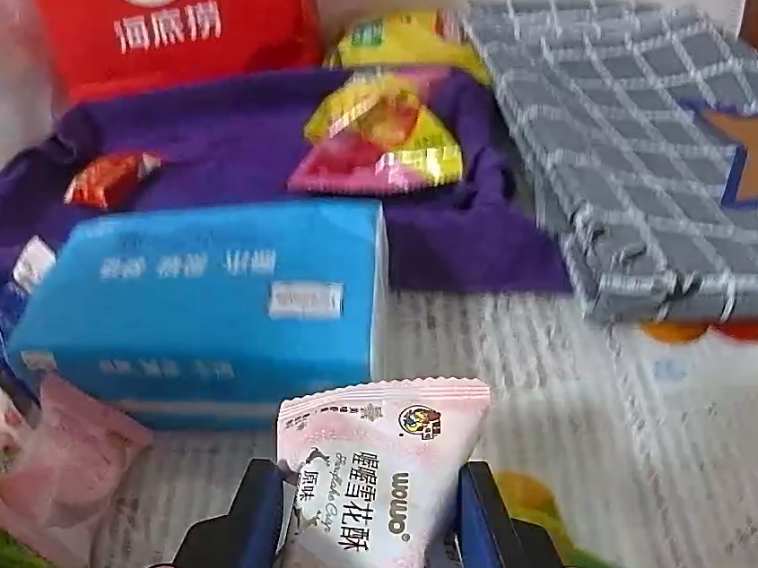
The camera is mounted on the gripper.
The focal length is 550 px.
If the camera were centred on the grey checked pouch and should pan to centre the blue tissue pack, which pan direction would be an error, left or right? Right
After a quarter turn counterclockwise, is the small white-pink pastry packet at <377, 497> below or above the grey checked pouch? Below
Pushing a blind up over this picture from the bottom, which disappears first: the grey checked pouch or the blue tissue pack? The blue tissue pack
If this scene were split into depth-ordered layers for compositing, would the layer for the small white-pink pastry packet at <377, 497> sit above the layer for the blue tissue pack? Yes
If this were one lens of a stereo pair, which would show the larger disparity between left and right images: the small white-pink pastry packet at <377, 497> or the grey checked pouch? The small white-pink pastry packet
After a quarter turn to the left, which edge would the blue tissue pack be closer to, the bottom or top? Bottom
